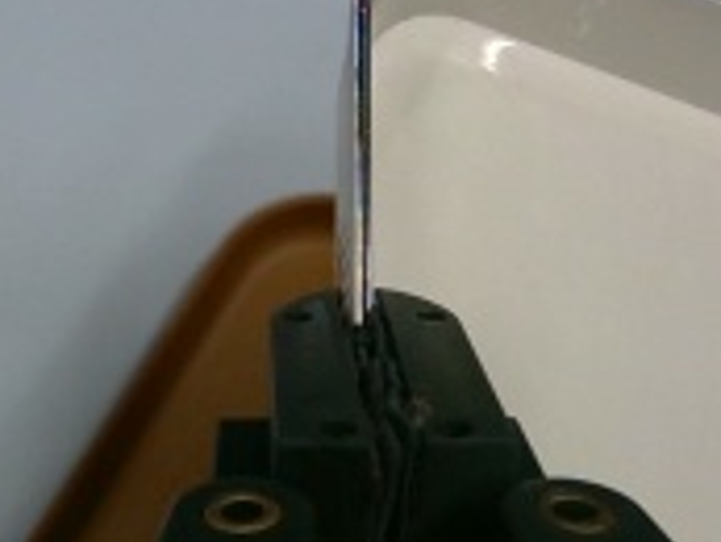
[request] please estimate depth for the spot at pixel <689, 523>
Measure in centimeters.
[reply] Close to 16 cm.
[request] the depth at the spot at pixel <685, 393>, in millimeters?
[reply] It's about 171 mm away.
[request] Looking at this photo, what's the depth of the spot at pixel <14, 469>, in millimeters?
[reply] 208 mm or so.
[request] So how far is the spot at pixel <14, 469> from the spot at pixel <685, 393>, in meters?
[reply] My estimate is 0.15 m.
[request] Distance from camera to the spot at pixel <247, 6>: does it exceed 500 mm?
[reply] No
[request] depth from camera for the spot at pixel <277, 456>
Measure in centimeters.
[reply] Maybe 8 cm.
